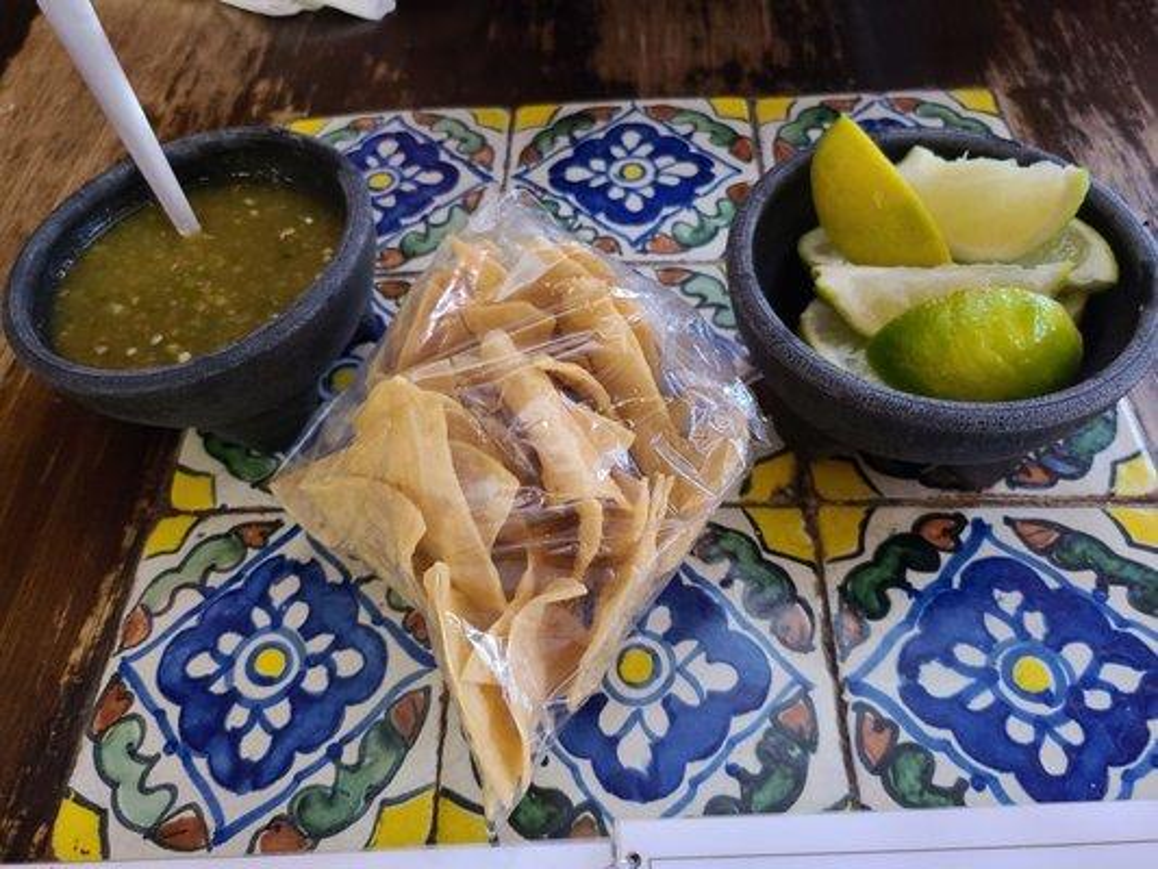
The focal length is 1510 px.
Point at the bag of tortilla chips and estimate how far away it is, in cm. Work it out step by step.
Pixel: (526, 470)
Opposite edges: (487, 813), (565, 235)
Apparent span = √((565 - 487)² + (813 - 235)²) = 583 px
True span ≈ 15.6 cm
Depth = focal length × true span / apparent span = 1510 × 15.6 / 583 = 40.4 cm
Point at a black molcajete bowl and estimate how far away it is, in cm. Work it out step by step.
Pixel: (915, 418)
Opposite edges: (737, 313), (1150, 357)
Apparent span = √((1150 - 737)² + (357 - 313)²) = 415 px
True span ≈ 11.2 cm
Depth = focal length × true span / apparent span = 1510 × 11.2 / 415 = 40.8 cm
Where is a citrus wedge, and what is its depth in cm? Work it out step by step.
Pixel: (920, 285)
Opposite edges: (820, 296), (1070, 270)
Apparent span = √((1070 - 820)² + (296 - 270)²) = 251 px
True span ≈ 7.0 cm
Depth = focal length × true span / apparent span = 1510 × 7.0 / 251 = 42.1 cm
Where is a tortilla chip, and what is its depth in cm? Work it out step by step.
Pixel: (476, 698)
Opposite edges: (429, 570), (511, 802)
Apparent span = √((511 - 429)² + (802 - 570)²) = 246 px
True span ≈ 6.2 cm
Depth = focal length × true span / apparent span = 1510 × 6.2 / 246 = 38.1 cm
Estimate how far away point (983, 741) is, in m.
0.400
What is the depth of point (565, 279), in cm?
43.9
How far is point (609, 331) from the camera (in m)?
0.421
